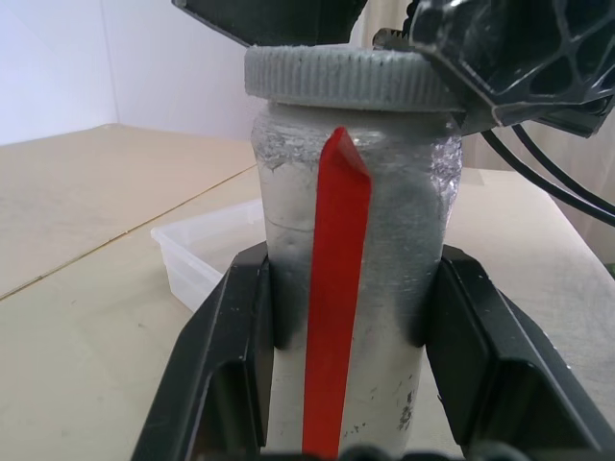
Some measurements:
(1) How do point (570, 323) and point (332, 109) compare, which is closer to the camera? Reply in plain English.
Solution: Pretty sure it's point (332, 109).
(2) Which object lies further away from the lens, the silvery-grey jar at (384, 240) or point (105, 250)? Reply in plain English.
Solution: Looks like point (105, 250).
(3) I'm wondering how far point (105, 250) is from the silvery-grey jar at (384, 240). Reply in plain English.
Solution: approx 28.5 cm
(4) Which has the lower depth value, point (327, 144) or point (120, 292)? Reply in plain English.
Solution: Point (327, 144).
